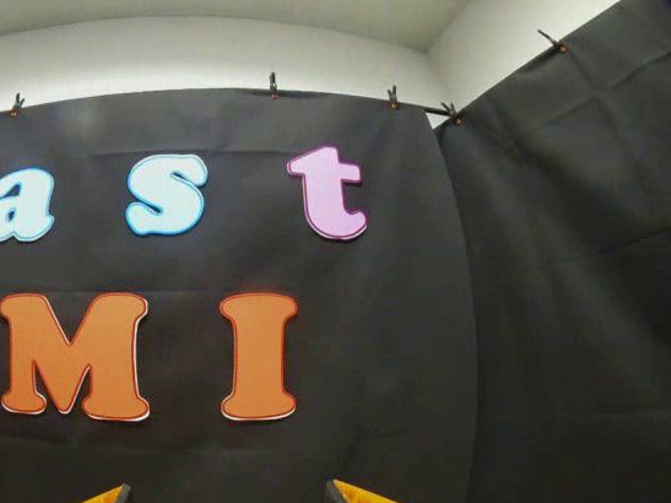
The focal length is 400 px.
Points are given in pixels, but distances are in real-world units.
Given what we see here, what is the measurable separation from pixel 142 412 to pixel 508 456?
85.7 centimetres

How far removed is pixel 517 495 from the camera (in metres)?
0.685

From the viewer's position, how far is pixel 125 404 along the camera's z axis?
67.2cm

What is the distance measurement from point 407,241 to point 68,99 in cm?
104.8

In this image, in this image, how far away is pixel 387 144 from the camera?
1.103 metres

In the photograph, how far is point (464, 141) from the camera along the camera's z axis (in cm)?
114.1

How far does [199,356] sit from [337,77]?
1.617 m

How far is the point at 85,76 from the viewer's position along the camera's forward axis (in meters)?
1.282

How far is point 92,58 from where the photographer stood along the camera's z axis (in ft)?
4.379

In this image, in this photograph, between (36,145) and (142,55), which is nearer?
(36,145)

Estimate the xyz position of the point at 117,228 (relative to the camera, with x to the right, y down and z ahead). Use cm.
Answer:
(-48.5, -7.3, 79.0)

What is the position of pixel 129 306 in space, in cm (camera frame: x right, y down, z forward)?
(-43.2, 12.4, 73.9)

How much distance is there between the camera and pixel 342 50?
187.3 cm

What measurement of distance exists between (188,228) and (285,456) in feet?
2.041

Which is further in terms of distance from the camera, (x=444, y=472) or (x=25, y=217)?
(x=444, y=472)

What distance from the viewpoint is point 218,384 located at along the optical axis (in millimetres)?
749

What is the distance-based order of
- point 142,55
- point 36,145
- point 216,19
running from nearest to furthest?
point 36,145, point 142,55, point 216,19

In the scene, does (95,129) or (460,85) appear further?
(460,85)

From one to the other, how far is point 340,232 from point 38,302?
2.382 ft

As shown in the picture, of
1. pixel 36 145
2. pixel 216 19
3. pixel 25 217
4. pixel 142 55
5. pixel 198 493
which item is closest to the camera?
pixel 198 493

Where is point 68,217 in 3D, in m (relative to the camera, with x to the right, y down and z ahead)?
(-0.612, -0.115, 0.766)

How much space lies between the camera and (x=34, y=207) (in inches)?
29.37

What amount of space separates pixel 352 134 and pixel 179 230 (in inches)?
22.47
